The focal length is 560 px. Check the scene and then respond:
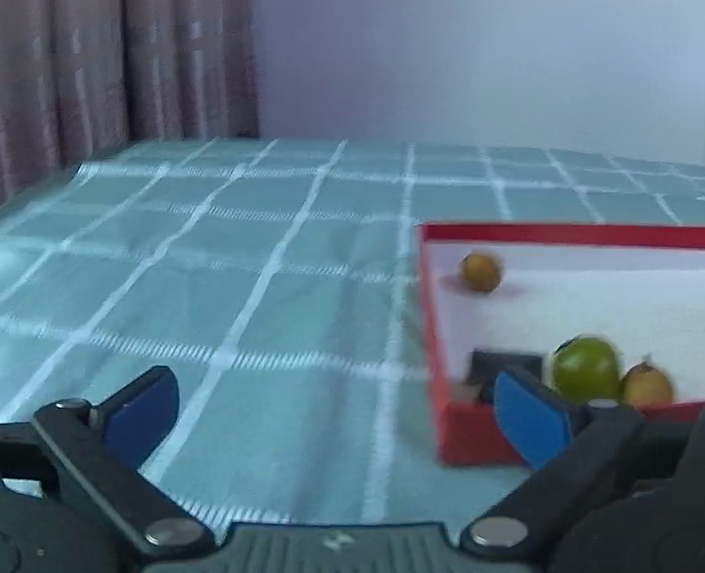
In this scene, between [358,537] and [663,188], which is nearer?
[358,537]

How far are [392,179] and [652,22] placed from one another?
2.629ft

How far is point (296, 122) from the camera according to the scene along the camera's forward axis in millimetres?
1311

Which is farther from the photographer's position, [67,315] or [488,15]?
[488,15]

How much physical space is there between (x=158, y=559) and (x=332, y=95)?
1.28 m

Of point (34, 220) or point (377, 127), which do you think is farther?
point (377, 127)

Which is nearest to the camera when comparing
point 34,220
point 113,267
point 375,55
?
point 113,267

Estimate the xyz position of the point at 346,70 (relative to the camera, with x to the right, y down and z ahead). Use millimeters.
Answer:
(-13, -497, 1208)

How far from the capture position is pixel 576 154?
25.96 inches

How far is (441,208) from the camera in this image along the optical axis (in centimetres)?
47.1

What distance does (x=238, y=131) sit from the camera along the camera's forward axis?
1319mm

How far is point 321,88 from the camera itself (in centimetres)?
125.1

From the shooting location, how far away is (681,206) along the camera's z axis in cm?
48.5

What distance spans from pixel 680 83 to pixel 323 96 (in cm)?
81.6

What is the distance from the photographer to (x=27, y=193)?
0.52 meters

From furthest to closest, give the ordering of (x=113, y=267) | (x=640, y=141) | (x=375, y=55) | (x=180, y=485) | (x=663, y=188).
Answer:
(x=375, y=55), (x=640, y=141), (x=663, y=188), (x=113, y=267), (x=180, y=485)

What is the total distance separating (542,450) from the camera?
114 millimetres

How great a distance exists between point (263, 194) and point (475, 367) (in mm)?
331

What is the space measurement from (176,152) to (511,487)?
0.59 meters

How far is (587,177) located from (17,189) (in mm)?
856

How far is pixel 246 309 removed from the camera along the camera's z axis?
320mm

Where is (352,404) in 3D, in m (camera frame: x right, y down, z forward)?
(0.000, 0.053, 0.248)

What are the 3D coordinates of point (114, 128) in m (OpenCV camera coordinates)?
(-0.419, -0.272, 0.880)
